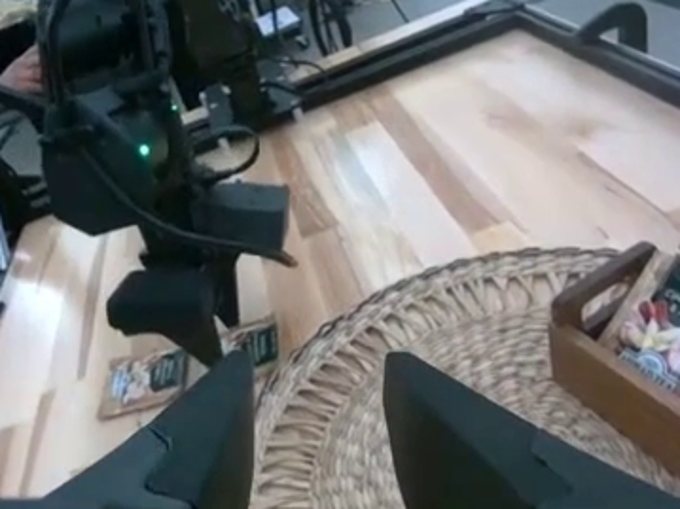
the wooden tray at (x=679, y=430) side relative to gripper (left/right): right
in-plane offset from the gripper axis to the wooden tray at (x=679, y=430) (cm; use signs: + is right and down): [18.4, 11.5]
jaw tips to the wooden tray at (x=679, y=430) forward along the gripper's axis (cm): 14.3
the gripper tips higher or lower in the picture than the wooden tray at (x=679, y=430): higher
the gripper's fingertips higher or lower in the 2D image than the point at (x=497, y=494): higher
